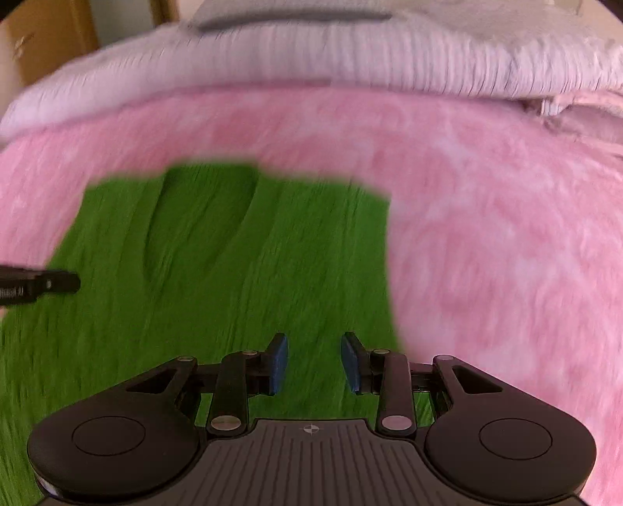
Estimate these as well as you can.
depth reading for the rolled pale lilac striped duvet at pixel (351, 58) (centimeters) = 33.9
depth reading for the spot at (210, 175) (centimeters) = 25.3
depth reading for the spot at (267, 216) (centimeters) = 22.7
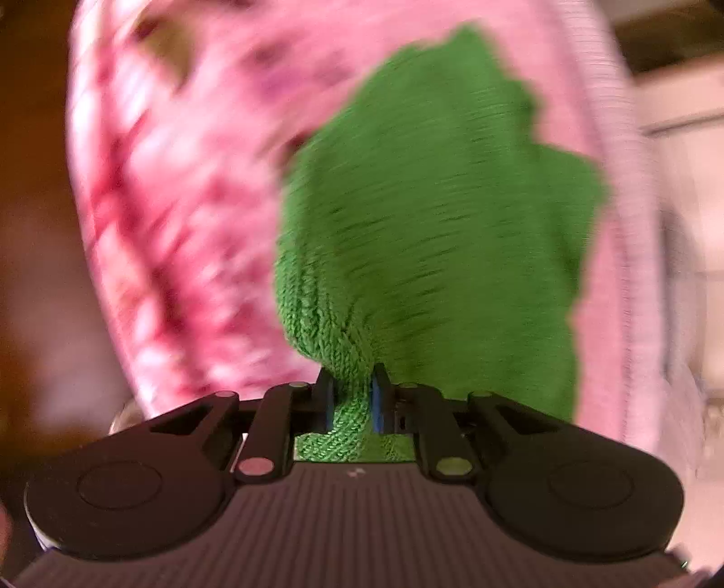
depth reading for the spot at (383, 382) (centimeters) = 11.6
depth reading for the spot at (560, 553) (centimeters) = 3.5
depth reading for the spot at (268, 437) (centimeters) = 7.2
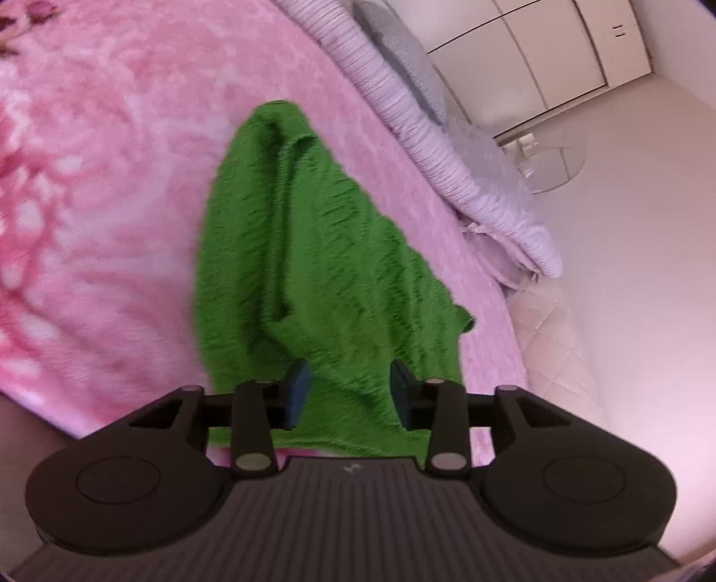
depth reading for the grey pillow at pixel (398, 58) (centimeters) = 71.4
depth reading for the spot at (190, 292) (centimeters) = 17.6
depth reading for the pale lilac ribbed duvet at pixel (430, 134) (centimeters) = 82.8
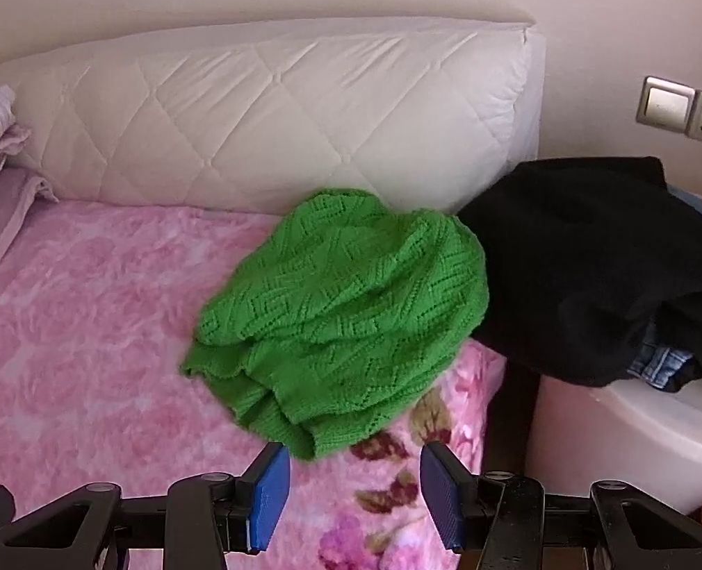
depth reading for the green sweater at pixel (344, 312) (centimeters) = 58.7
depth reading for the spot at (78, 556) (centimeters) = 6.1
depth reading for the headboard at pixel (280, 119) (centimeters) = 72.2
